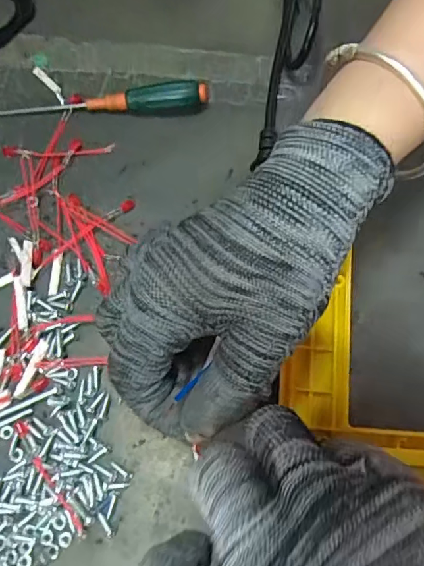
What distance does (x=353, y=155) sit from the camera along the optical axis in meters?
0.181

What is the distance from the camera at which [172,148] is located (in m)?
0.306

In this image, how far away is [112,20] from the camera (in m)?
0.379

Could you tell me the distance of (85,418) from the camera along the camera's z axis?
25.5 cm

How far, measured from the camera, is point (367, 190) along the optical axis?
18.6 centimetres

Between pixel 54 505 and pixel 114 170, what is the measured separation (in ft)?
0.646

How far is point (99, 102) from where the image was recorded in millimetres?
314

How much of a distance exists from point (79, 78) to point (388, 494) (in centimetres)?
31.1

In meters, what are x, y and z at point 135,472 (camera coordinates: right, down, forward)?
(-0.040, 0.100, 0.246)

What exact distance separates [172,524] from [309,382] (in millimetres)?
101

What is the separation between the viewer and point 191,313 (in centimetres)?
17.6

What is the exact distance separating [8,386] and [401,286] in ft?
0.754

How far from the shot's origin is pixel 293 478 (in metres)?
0.150

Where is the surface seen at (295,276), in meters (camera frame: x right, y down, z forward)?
(0.031, -0.002, 0.172)

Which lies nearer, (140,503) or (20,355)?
(140,503)

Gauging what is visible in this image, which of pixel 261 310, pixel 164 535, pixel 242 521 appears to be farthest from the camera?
pixel 164 535

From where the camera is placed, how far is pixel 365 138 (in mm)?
181

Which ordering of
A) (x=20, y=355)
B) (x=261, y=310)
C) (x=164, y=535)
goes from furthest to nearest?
(x=20, y=355) → (x=164, y=535) → (x=261, y=310)

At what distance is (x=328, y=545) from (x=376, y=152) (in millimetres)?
137

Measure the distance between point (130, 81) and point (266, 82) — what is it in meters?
0.092

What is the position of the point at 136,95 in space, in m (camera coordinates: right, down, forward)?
(-0.048, -0.119, 0.309)

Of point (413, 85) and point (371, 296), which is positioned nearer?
point (413, 85)

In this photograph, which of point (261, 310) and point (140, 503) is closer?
point (261, 310)
